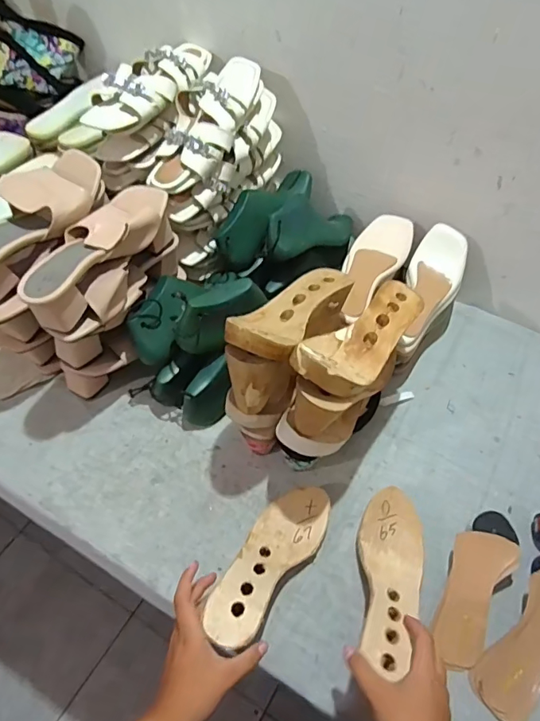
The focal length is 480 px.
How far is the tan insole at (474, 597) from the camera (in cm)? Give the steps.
Edges: (492, 533), (454, 670)
Physical size: about 17.3 cm
Size in the image = sqrt((492 - 454)^2 + (670 - 533)^2) = 142 px
Distance from the camera = focal length * physical size / size in the image = 480 * 17.3 / 142 = 58.5 cm
